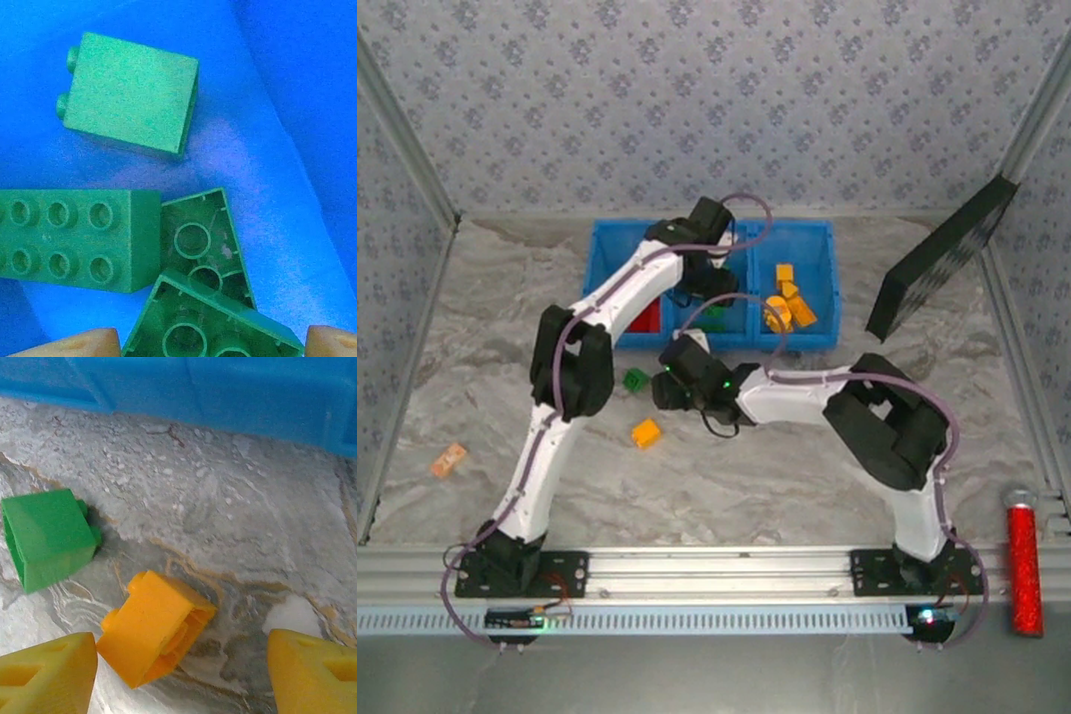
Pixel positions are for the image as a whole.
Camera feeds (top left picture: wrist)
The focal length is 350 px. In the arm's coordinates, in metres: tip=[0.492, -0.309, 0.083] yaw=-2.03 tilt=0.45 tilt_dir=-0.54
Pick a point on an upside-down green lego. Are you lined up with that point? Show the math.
Upside-down green lego: at (215, 353)
Spot straight below the gripper: (209, 331)
Gap right in the image ≈ 0.002 m
Gap up in the image ≈ -0.004 m
Image right, in the arm's axes = (cos(yaw), sin(yaw)) = (cos(-2.03), sin(-2.03)) = (-0.443, -0.896)
Image up, in the arm's axes = (-sin(yaw), cos(yaw)) = (0.896, -0.443)
Move = gap right · image right + gap up · image up = 0.002 · (-0.443, -0.896) + (-0.004) · (0.896, -0.443) = (-0.004, 0.000) m
Target = tip + move = (0.492, -0.309) + (-0.004, 0.000) = (0.488, -0.309) m
Distance to move = √((-0.004)² + 0.000²) = 0.004 m
Lined up (within 0.02 m)? 0.004 < 0.02, so yes
